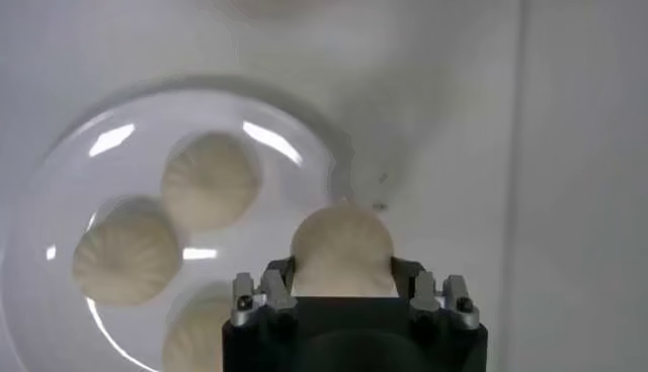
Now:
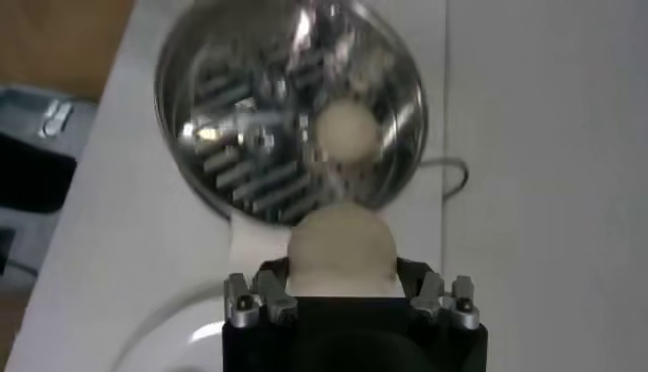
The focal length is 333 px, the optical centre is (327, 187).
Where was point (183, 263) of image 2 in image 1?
[115, 54]
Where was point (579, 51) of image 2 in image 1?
out of view
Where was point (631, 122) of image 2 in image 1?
out of view
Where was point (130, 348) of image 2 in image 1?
[50, 151]
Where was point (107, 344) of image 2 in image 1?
[20, 143]
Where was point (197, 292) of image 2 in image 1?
[136, 93]
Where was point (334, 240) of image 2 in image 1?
moved
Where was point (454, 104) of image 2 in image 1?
out of view
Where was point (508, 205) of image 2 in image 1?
[563, 20]
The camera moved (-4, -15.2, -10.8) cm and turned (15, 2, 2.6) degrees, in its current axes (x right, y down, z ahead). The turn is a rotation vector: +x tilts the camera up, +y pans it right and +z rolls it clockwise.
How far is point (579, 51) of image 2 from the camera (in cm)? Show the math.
Same point in image 1: out of view, so can't triangulate
Depth ≈ 76.9 cm
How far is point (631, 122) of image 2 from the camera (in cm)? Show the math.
Same point in image 1: out of view, so can't triangulate
Depth ≈ 74.7 cm
